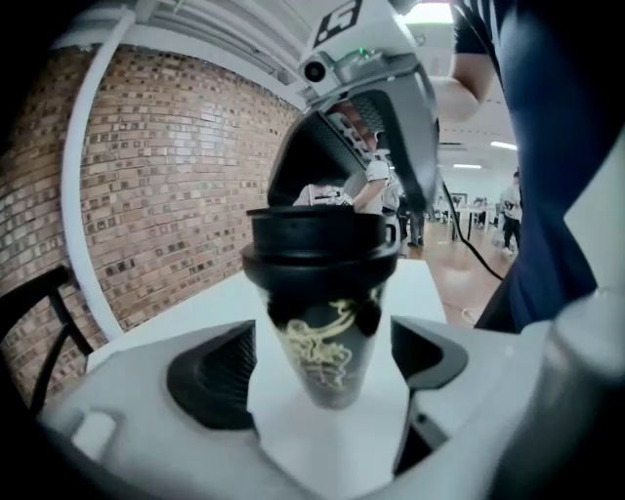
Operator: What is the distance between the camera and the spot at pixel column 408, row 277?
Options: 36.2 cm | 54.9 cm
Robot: 36.2 cm
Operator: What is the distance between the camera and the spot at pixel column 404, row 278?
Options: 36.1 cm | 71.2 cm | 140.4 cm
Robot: 36.1 cm
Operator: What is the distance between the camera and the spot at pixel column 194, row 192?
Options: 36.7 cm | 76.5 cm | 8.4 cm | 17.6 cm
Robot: 76.5 cm
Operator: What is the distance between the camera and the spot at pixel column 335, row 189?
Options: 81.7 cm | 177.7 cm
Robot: 177.7 cm
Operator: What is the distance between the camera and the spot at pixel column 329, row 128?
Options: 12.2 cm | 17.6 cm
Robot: 12.2 cm
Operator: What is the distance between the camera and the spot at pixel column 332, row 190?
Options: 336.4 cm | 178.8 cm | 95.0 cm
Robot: 178.8 cm
